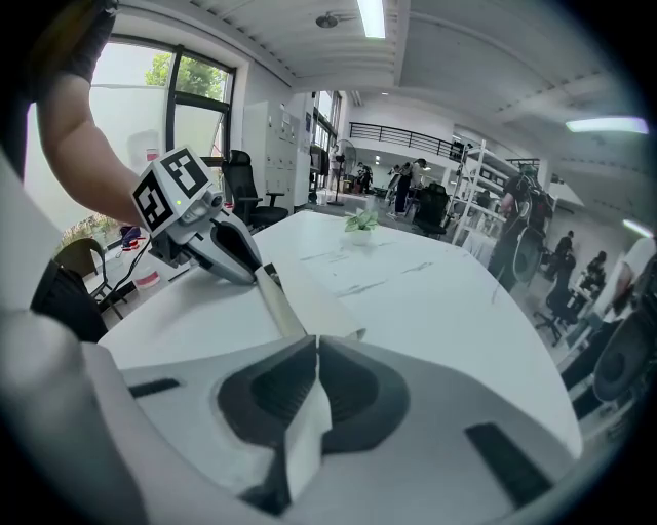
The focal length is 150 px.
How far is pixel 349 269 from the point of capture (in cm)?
27.8

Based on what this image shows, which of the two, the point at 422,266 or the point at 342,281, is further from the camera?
the point at 422,266

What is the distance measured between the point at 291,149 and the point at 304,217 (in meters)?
2.333

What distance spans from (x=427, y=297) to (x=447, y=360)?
0.113 m

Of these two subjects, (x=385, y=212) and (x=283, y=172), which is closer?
(x=283, y=172)

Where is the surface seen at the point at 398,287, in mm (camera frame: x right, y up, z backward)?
(130, -46, -242)

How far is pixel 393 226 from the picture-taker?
8.785 feet

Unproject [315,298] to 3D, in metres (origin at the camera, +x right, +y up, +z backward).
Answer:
(-0.007, -0.044, -0.174)

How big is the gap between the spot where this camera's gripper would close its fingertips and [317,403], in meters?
0.061

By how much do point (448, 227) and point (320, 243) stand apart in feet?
9.785

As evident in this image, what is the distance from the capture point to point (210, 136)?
1626 mm

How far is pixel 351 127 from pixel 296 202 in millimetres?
4102

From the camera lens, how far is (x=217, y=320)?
0.489 feet

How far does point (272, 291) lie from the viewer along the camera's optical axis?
0.618 feet

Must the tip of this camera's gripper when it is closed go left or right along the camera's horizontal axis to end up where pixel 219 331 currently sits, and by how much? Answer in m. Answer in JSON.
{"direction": "left", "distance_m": 0.101}

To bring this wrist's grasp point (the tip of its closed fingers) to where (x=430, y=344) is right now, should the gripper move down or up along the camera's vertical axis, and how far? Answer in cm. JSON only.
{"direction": "down", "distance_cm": 4.7}

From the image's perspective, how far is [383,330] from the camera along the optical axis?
0.544 ft

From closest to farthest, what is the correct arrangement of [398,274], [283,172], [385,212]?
[398,274]
[283,172]
[385,212]

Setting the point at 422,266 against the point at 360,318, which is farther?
the point at 422,266

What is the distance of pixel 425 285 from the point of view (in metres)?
0.253

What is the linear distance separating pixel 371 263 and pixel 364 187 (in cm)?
514.6

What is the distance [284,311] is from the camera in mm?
165

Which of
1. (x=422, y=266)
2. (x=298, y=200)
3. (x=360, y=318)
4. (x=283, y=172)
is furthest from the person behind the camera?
(x=298, y=200)

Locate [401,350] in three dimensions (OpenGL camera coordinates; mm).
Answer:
(88, -98, -144)

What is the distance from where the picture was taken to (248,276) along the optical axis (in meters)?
0.204

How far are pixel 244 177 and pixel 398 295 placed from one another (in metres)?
1.939

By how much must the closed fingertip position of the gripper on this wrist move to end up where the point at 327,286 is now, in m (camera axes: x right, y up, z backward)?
(0.017, 0.014, -0.122)
